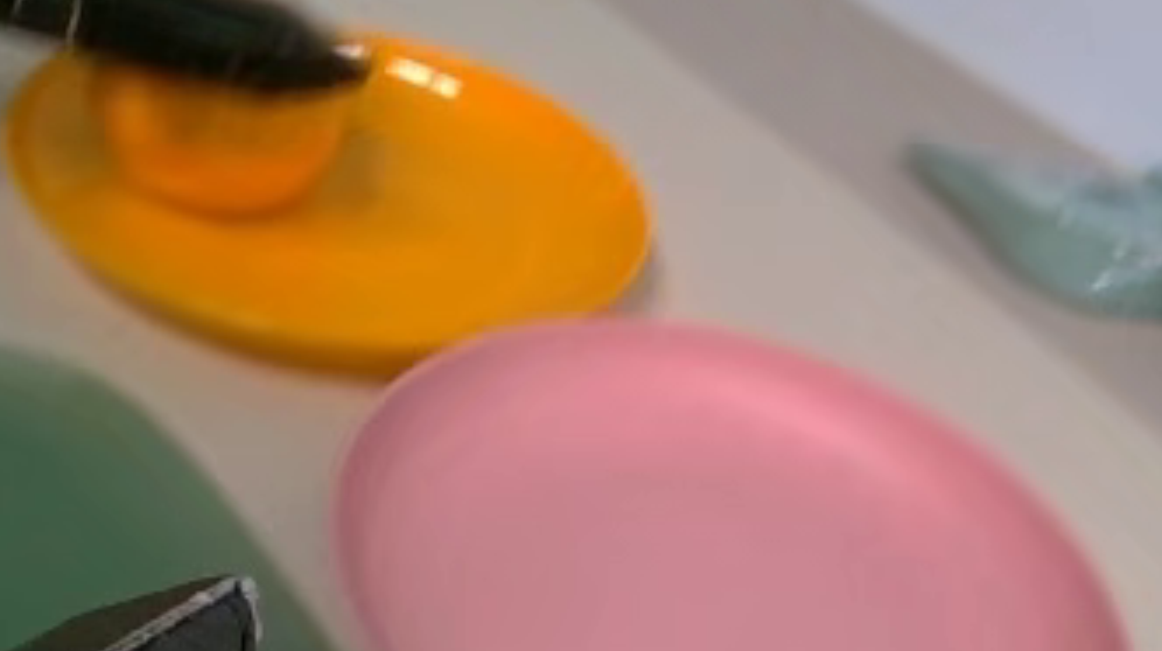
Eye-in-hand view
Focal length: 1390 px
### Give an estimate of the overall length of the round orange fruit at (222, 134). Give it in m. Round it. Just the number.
0.07

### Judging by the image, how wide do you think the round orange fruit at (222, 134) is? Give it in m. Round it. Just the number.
0.04

